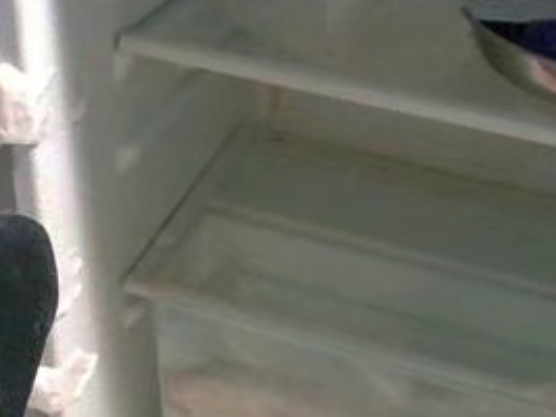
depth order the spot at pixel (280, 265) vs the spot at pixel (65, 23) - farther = The spot at pixel (280, 265).
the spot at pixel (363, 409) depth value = 570 mm.
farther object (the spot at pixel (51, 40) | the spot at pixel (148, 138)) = The spot at pixel (148, 138).
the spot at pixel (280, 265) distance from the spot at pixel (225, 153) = 104 mm.
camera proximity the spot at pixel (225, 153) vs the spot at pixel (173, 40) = The spot at pixel (173, 40).
